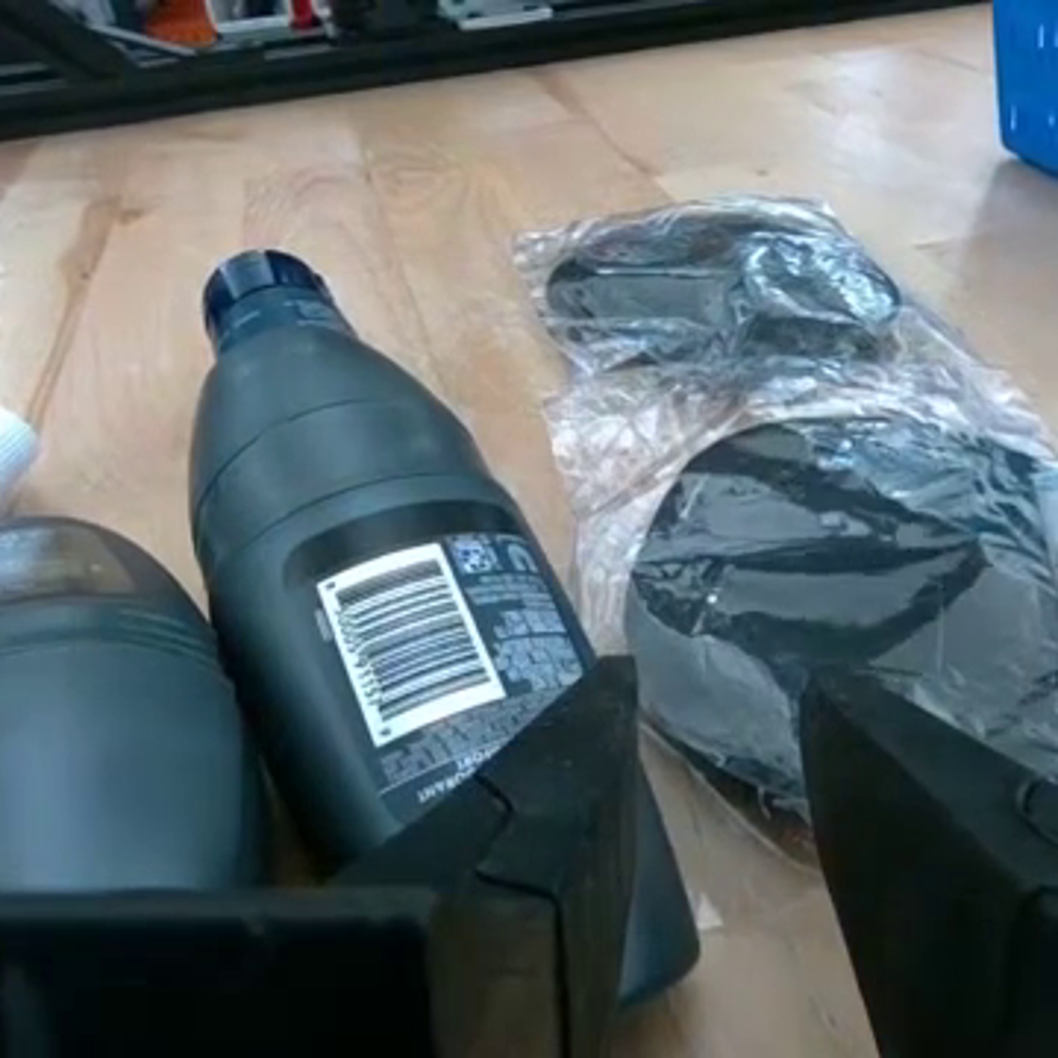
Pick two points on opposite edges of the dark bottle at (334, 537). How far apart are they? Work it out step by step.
Real size ≈ 4.3 cm
Endpoints: (213, 602), (481, 460)
Size in pixels = √((481 − 213)² + (602 − 460)²) = 303 px
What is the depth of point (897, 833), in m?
0.08
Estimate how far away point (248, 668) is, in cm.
12.7
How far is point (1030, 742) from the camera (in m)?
0.12
